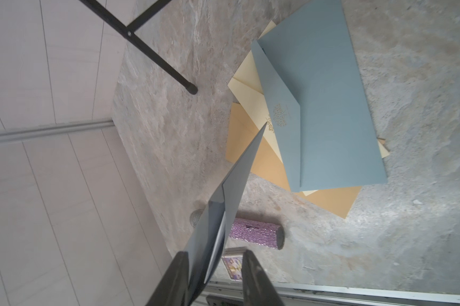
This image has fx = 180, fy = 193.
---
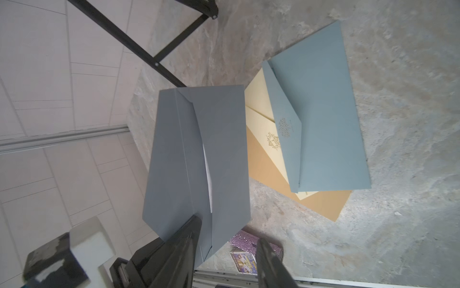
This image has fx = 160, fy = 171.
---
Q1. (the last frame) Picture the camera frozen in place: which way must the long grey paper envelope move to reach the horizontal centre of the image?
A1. left

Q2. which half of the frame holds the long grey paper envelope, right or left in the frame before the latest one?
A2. right

